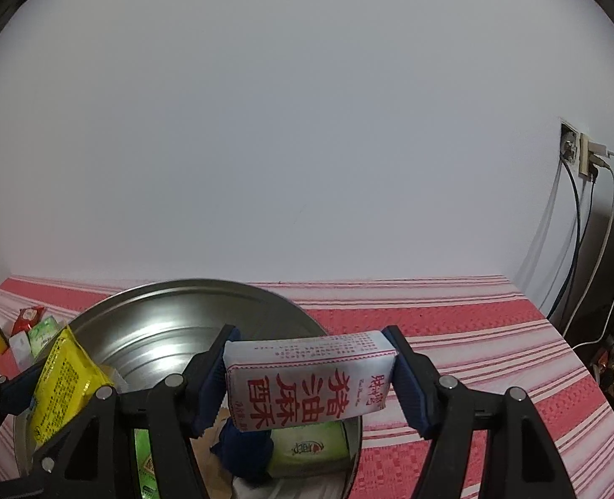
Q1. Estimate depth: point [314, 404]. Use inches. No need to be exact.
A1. 3 in

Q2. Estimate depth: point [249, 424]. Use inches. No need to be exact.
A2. 3 in

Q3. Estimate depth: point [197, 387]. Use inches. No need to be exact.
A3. 3 in

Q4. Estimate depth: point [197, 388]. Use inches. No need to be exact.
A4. 3 in

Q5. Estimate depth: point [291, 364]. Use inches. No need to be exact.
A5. 3 in

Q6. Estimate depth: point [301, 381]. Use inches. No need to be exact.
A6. 3 in

